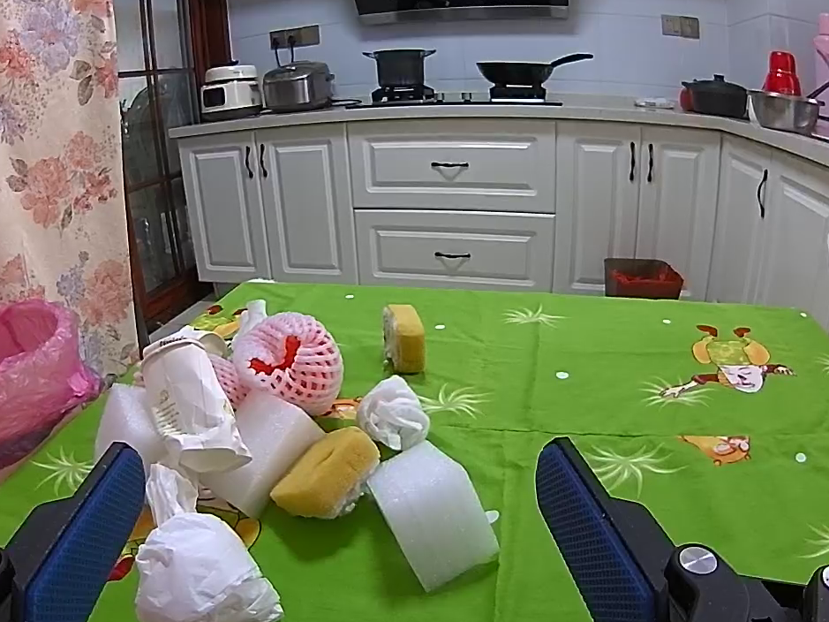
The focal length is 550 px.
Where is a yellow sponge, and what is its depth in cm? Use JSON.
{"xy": [327, 477], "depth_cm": 33.0}
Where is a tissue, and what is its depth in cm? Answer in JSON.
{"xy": [199, 580], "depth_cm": 24.1}
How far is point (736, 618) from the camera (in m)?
0.055
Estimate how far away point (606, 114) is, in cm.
153.5
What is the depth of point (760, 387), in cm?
40.7
